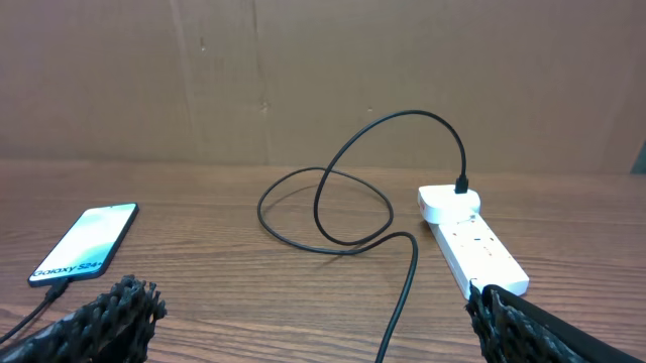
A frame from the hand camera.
1. Where does the socket sit laterally compared with the fingertips in cm? No need to be exact.
right 17 cm
2. Suppose you drive the end effector forward by 32 cm. Would you still come up short of the socket?
no
